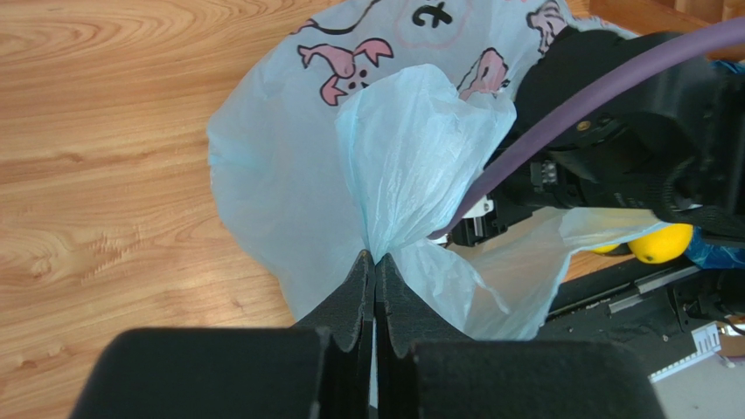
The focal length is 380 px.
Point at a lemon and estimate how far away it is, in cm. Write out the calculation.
Position in the image: (660, 246)
Edge pixels: (636, 256), (692, 233)
Size in pixels = √((692 − 636)² + (256 − 233)²) = 61 px
True size ≈ 6.5 cm
Distance from the camera = focal length × true size / size in pixels = 380 × 6.5 / 61 = 40.5 cm
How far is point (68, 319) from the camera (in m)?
0.332
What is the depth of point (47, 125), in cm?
33.4
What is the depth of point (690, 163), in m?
0.168
